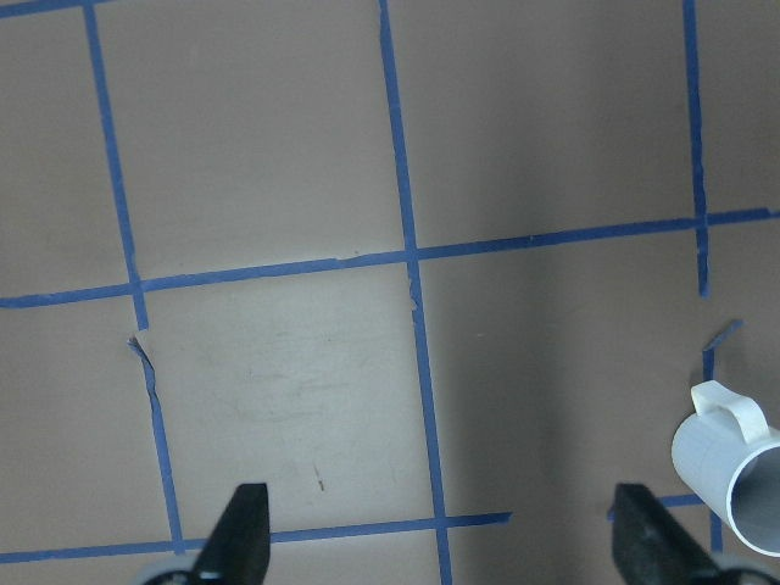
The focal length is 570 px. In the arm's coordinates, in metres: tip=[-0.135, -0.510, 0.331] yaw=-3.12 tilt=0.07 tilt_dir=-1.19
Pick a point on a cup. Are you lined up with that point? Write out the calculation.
Cup: at (724, 445)
Spot straight below the gripper: (420, 343)
Gap right in the image ≈ 0.224 m
Gap up in the image ≈ -0.072 m
Image right, in the arm's axes = (cos(yaw), sin(yaw)) = (cos(-3.12), sin(-3.12)) = (-1.000, -0.022)
Image up, in the arm's axes = (-sin(yaw), cos(yaw)) = (0.022, -1.000)
Move = gap right × image right + gap up × image up = 0.224 × (-1.000, -0.022) + (-0.072) × (0.022, -1.000) = (-0.226, 0.067) m
New position = tip + move = (-0.135, -0.510) + (-0.226, 0.067) = (-0.361, -0.443) m
Length of the move = √((-0.226)² + 0.067²) = 0.236 m
Lined up (within 0.02 m)? 0.236 ≥ 0.02, so no
